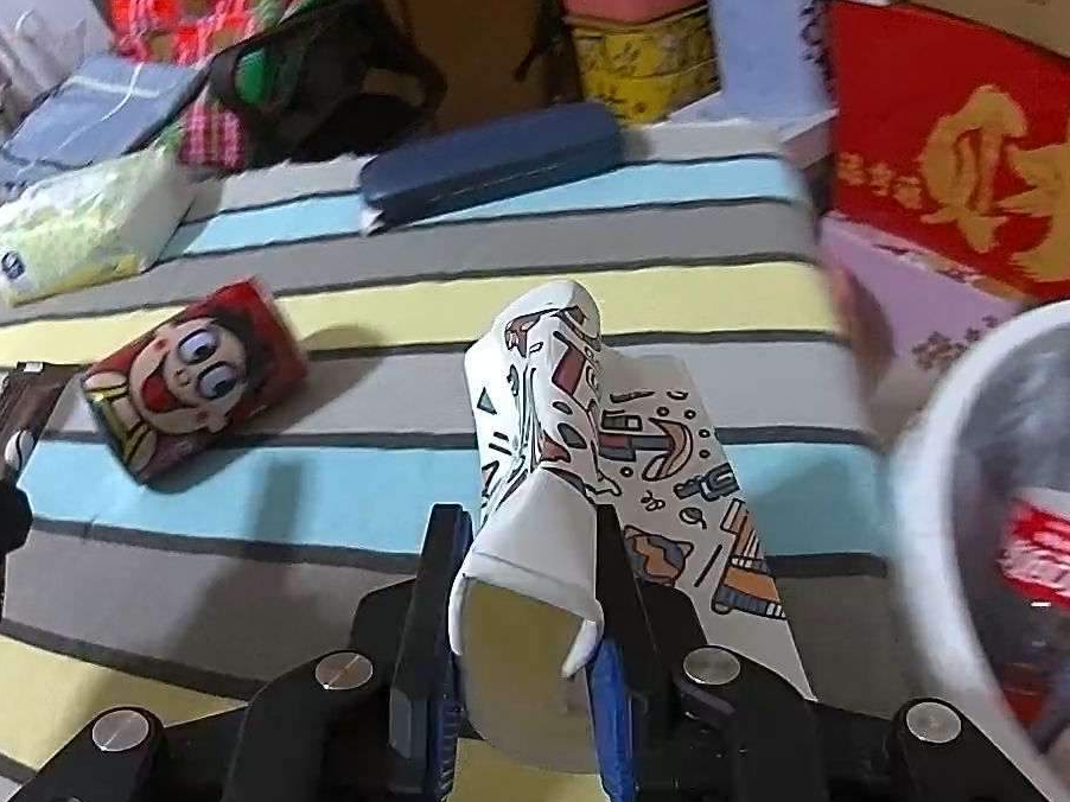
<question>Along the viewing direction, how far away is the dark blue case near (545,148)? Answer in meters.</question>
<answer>approx. 0.380 meters</answer>
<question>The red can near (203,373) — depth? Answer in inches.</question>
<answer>approx. 9.9 inches</answer>
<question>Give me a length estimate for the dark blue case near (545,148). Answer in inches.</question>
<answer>approx. 5.7 inches</answer>
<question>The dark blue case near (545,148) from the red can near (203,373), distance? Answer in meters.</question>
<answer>approx. 0.216 meters</answer>
